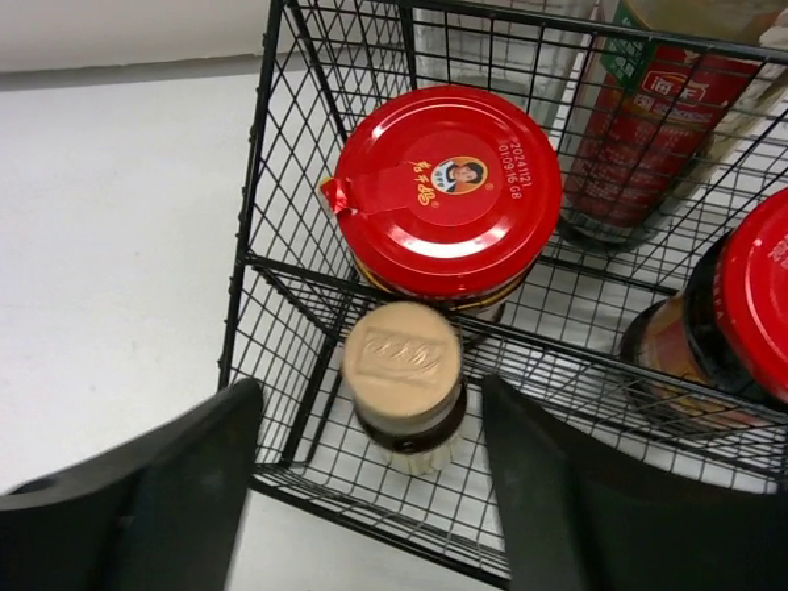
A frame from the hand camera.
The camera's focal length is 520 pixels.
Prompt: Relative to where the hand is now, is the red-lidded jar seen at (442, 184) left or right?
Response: Right.

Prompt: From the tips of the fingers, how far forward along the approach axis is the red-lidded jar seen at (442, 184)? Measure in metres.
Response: Approx. 0.042 m.

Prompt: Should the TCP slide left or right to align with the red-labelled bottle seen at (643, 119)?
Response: The answer is right.

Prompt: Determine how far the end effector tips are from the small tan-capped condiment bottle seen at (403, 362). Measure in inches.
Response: Around 1.3 in, I'd say.

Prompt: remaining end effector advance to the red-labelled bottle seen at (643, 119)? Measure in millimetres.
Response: About 68 mm along the axis.

